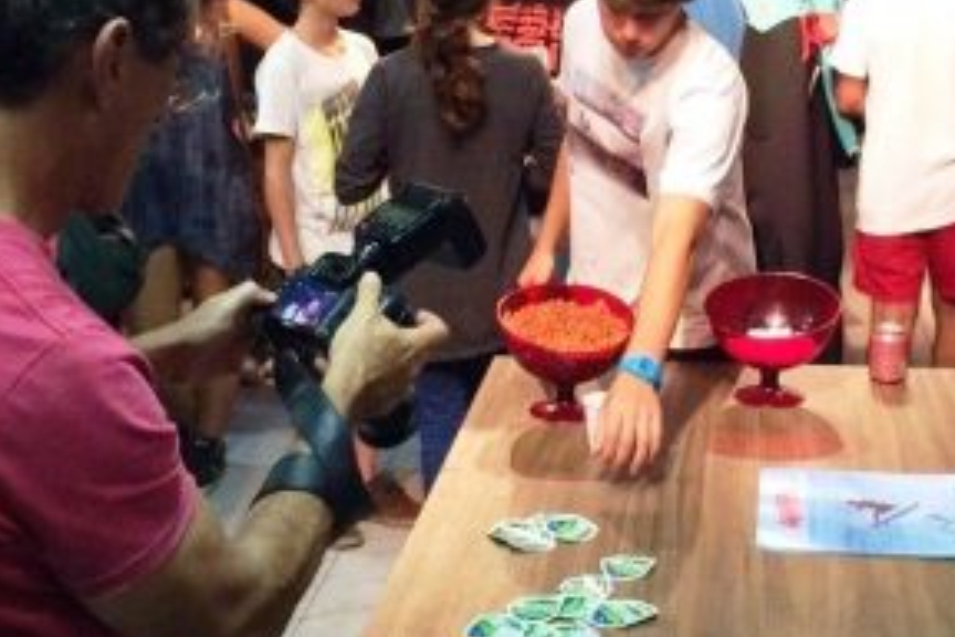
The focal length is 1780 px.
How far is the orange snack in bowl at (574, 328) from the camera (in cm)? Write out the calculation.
Endpoints: (502, 327), (632, 323)
Physical size ~ 19.8 cm
Size in the image = sqrt((632 - 502)**2 + (327 - 323)**2) = 130 px
Depth = focal length * physical size / size in the image = 1780 * 19.8 / 130 = 271.1 cm
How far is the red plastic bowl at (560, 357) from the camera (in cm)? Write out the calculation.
Endpoints: (565, 282), (565, 421)
Physical size ~ 21.0 cm
Size in the image = 421 - 282 = 139 px
Depth = focal length * physical size / size in the image = 1780 * 21.0 / 139 = 268.9 cm
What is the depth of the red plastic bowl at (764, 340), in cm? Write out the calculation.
Endpoints: (704, 308), (840, 308)
Physical size ~ 21.7 cm
Size in the image = 840 - 704 = 136 px
Depth = focal length * physical size / size in the image = 1780 * 21.7 / 136 = 284.0 cm
